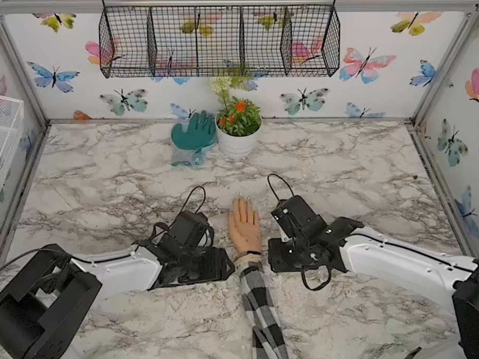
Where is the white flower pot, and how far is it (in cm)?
(234, 147), 109.8 cm
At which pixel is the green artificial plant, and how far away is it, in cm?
(239, 117), 100.1 cm
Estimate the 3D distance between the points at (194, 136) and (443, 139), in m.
0.73
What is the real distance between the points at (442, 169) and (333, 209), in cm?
40.0
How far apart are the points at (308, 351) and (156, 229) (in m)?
0.41
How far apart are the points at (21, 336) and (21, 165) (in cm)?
82.2
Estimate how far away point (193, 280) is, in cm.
82.5
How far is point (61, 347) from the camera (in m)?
0.48
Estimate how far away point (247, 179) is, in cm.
109.1
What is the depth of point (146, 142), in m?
1.18
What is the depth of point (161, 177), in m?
1.10
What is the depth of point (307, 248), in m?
0.67
